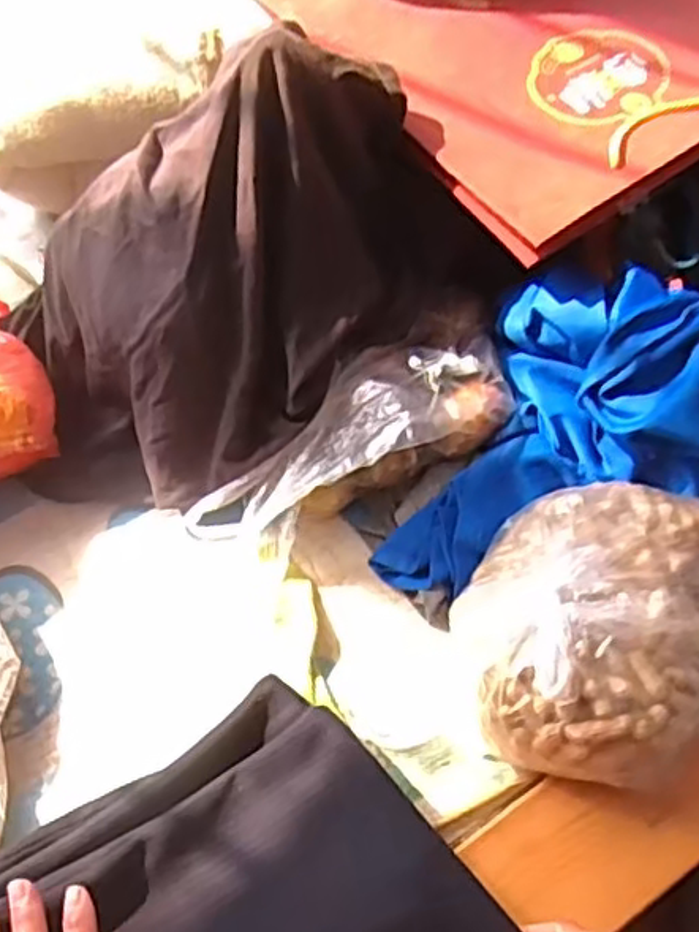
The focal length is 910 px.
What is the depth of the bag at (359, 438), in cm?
68.5
